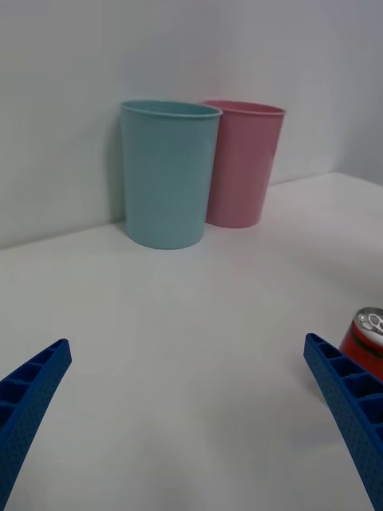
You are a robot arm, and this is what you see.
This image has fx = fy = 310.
[request] Give the true size of the light blue bin at (167, 160) along its longest axis.
[reply] 26.5 centimetres
[request] Guess how far the light blue bin at (167, 160) is from the lens.
[reply] 47.5 centimetres
[request] Tell me how wide the light blue bin at (167, 160) is.
[reply] 14.4 centimetres
[request] Distance of the pink bin at (246, 144) relative to the light blue bin at (167, 160)?
[reply] 16.9 centimetres
[request] How far away from the viewer does the pink bin at (246, 144) sit?
[reply] 55.9 centimetres
